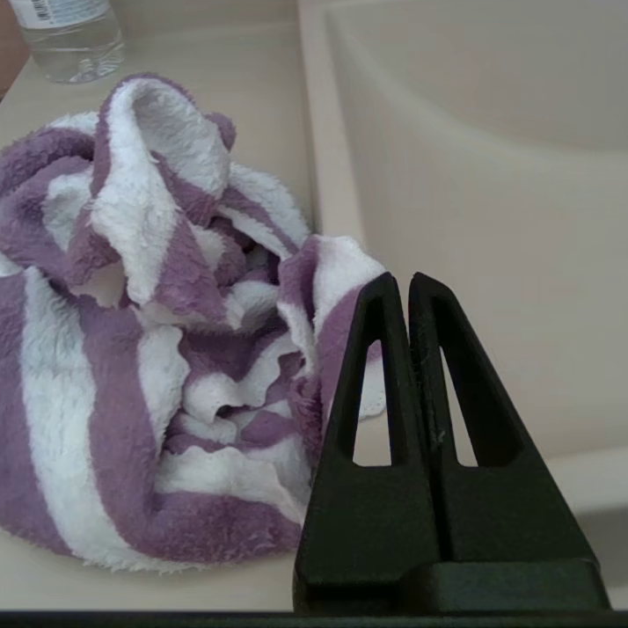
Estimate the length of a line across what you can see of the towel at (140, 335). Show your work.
Physical size ~ 14.6 cm
Edge pixels: (71, 555), (210, 114)
Apparent size = sqrt((210 - 71)**2 + (555 - 114)**2) = 462 px
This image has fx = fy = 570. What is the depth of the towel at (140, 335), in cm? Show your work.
Depth = focal length * physical size / apparent size = 570 * 14.6 / 462 = 18.0 cm
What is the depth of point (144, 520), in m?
0.164
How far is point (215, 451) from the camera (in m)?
0.174
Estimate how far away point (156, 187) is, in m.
0.161
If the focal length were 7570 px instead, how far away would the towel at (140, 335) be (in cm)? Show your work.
Depth = focal length * physical size / apparent size = 7570 * 14.6 / 462 = 239.2 cm
